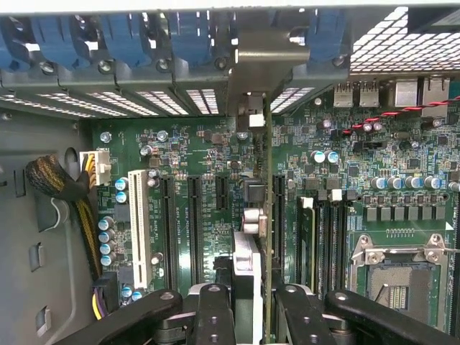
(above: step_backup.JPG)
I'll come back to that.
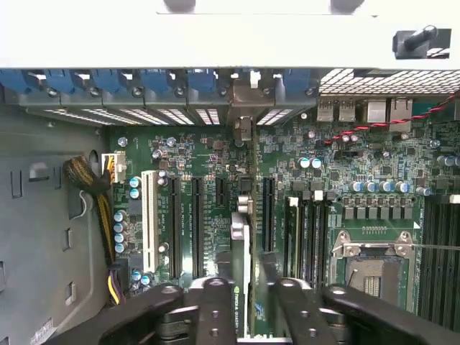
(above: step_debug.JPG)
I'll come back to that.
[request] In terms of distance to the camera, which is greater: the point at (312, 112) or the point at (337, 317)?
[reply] The point at (312, 112)
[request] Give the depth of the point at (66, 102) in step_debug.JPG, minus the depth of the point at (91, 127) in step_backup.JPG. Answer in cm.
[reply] -7.2 centimeters
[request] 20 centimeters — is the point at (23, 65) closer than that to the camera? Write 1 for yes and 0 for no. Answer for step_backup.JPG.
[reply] 1
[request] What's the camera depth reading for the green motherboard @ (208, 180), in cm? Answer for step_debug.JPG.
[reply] Approx. 24.7 centimeters
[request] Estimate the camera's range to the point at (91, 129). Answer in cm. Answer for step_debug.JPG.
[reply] Approx. 22.3 centimeters
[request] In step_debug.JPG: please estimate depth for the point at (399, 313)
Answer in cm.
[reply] Approx. 8.6 centimeters
